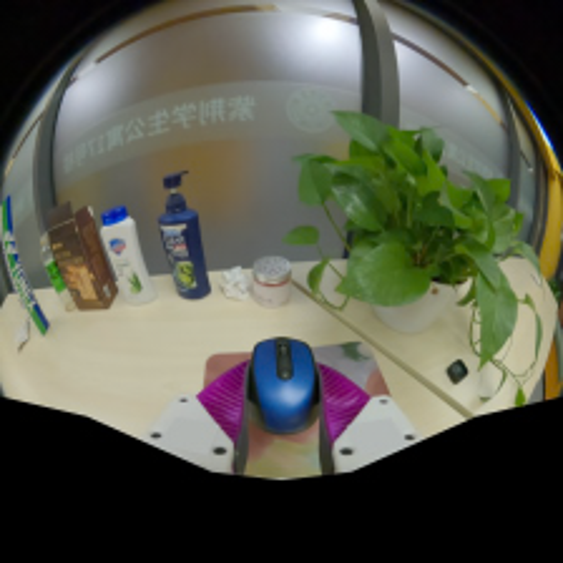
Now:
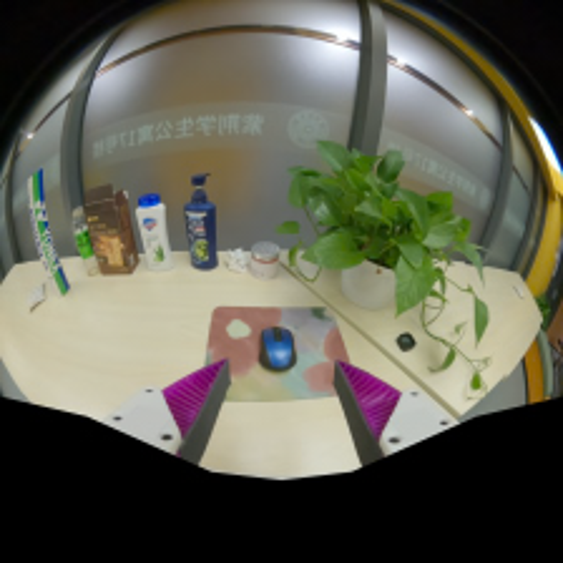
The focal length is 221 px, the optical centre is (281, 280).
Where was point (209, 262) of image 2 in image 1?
[199, 289]
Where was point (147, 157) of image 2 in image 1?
[118, 163]
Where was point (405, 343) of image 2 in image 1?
[457, 372]
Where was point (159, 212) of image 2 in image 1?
[127, 229]
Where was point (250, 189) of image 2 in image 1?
[245, 189]
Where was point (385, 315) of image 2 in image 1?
[431, 339]
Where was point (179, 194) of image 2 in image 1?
[159, 204]
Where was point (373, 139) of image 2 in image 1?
[392, 117]
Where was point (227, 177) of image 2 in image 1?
[215, 176]
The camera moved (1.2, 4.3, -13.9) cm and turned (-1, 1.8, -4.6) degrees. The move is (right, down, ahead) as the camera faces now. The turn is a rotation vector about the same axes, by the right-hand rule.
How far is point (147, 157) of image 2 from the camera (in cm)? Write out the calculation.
Match in image 1: (118, 163)
Lens distortion: too large to triangulate
Depth ≈ 49.2 cm
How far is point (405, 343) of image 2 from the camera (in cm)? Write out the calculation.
Match in image 1: (457, 372)
Lens distortion: too large to triangulate
Depth ≈ 39.8 cm
